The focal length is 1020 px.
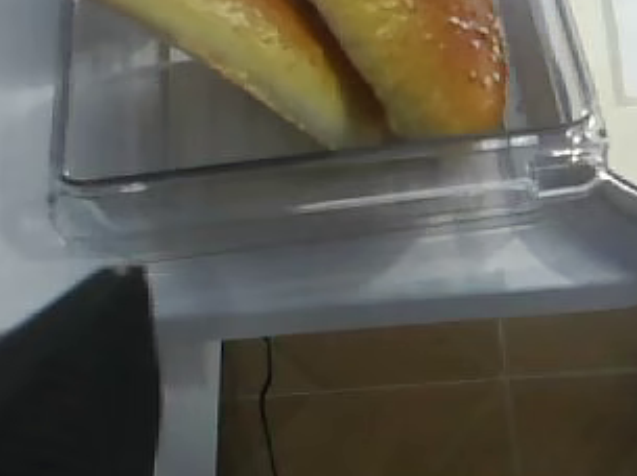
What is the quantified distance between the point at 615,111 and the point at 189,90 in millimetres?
132

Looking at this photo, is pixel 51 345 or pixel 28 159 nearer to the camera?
pixel 51 345

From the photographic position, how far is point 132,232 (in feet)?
0.862

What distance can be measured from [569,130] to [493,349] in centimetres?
91.0

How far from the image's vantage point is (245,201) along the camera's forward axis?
0.253 metres

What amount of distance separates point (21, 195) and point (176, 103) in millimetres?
51

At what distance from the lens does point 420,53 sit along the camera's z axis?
0.767 ft

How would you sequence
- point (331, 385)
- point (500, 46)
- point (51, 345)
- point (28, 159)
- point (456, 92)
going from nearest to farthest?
point (51, 345) → point (456, 92) → point (500, 46) → point (28, 159) → point (331, 385)

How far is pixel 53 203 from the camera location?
0.827ft

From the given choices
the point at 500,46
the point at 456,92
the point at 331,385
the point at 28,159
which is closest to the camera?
the point at 456,92

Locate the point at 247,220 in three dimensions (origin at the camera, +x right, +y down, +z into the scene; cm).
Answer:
(-1.7, -0.5, 25.8)

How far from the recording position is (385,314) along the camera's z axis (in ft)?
0.945

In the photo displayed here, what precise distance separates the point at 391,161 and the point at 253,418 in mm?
917

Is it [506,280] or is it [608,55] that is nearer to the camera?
[506,280]

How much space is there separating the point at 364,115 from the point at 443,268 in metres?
0.062

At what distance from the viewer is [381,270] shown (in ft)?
0.932

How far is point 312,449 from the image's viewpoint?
3.646 ft

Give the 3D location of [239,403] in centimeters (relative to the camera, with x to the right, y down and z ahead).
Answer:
(-8.4, 17.7, 114.6)

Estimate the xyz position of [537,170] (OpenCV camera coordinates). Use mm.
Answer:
(55, -17, 253)

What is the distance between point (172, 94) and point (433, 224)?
0.097 m

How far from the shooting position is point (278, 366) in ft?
3.802

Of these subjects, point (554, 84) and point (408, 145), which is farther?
point (554, 84)

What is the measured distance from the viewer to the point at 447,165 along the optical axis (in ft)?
0.822
